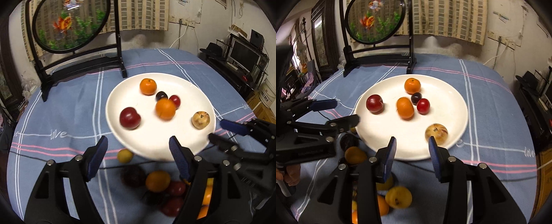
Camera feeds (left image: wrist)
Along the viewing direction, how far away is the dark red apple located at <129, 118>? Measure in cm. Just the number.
19.0

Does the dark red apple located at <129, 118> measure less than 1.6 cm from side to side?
No.

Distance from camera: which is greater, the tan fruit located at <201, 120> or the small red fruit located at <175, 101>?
small red fruit

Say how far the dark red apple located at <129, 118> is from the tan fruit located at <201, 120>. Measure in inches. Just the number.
5.7

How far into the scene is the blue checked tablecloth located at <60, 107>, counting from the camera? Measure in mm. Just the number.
262

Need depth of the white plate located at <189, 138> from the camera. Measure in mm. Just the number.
197

